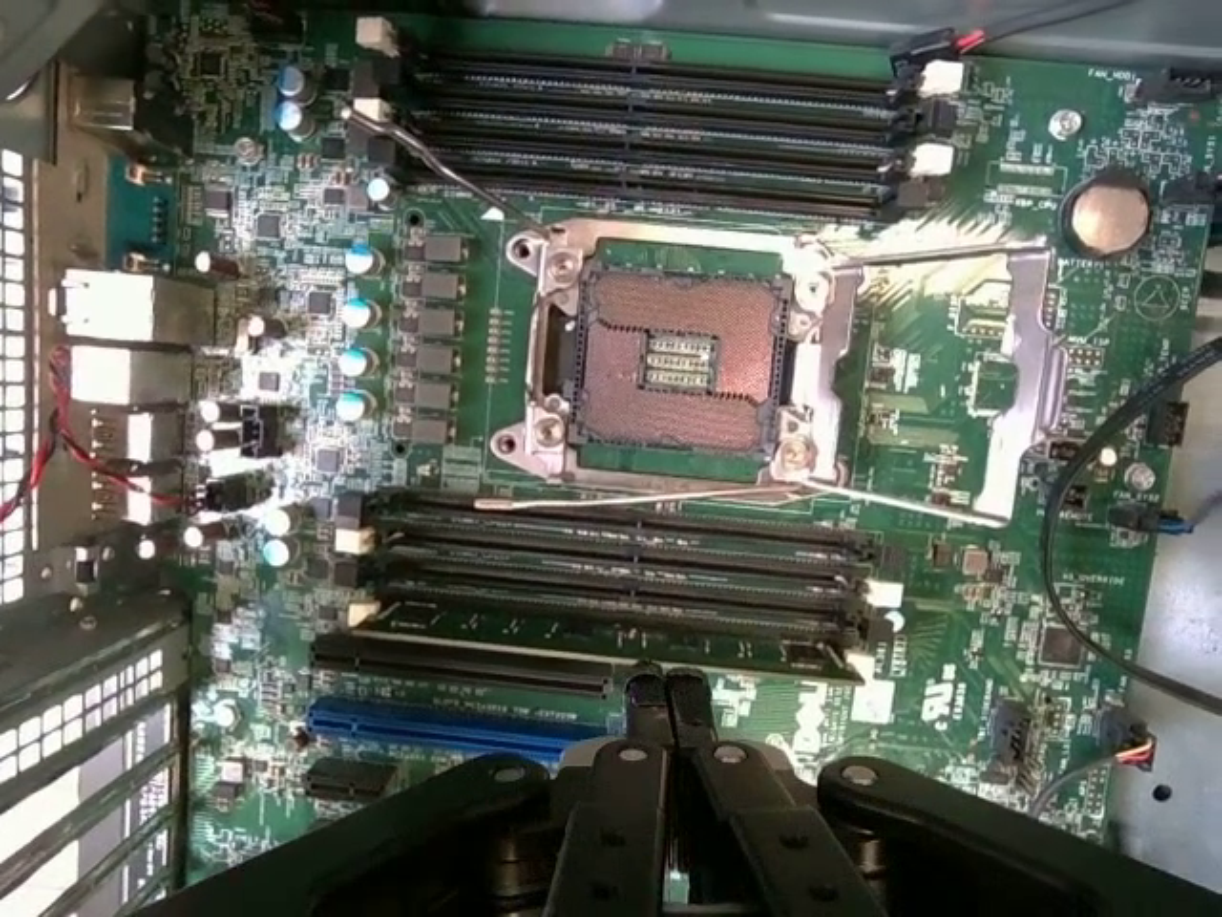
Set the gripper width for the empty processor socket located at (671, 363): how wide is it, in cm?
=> ~5.7 cm
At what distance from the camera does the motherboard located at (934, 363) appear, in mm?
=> ~212 mm
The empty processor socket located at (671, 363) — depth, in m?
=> ~0.215 m
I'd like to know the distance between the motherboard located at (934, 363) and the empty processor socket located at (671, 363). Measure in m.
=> ~0.074 m
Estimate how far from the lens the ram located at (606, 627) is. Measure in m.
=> ~0.215 m
